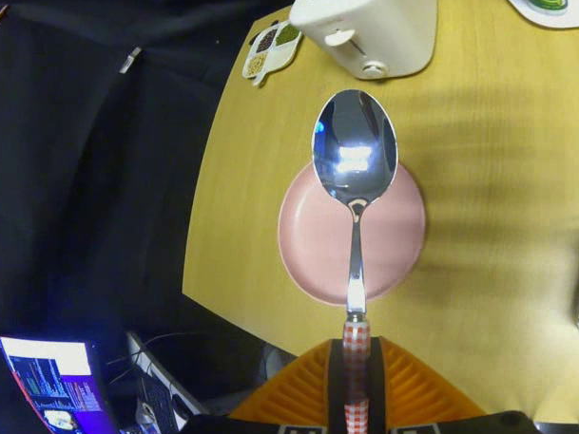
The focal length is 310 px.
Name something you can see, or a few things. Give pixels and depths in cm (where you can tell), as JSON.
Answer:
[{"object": "white toaster", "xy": [372, 7], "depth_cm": 23.8}, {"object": "yellow table", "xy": [551, 154], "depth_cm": 22.2}, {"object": "pink plate", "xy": [320, 240], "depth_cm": 40.5}, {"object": "spoon", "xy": [355, 154]}]

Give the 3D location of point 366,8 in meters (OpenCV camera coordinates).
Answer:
(0.061, -0.243, 0.239)

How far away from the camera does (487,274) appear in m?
0.257

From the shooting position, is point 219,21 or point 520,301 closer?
point 520,301

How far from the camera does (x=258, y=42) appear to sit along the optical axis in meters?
0.646

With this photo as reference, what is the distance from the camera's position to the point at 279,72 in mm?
566

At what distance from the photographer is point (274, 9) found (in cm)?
75.5

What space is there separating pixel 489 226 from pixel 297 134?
0.332m

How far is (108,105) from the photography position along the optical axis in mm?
910

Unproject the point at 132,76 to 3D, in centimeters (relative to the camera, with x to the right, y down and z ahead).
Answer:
(-60.7, -57.2, 92.4)

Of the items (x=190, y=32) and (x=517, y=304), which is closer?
(x=517, y=304)

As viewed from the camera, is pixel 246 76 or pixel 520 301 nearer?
pixel 520 301

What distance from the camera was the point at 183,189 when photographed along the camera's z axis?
1.092m

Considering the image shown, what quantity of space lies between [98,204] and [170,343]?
645mm

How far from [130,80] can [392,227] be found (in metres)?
1.093

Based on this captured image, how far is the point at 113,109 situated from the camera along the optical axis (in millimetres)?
922

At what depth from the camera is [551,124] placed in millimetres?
223

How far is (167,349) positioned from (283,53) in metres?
1.190
